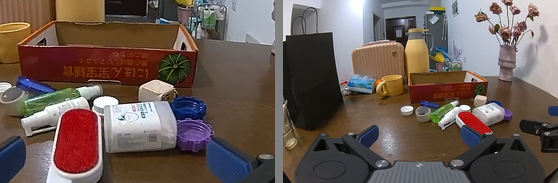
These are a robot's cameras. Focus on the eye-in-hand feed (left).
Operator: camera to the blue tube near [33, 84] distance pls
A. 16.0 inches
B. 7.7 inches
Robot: A
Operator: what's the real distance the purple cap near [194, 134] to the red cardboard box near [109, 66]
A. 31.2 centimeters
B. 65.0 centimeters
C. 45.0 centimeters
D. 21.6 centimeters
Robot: D
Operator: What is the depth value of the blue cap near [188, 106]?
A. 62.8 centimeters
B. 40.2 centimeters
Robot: B
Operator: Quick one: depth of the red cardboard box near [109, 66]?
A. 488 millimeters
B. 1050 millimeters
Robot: A
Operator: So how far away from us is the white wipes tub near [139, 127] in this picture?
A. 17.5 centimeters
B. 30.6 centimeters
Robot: B
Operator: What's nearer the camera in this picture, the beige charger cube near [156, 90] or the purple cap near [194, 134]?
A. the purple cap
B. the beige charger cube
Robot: A
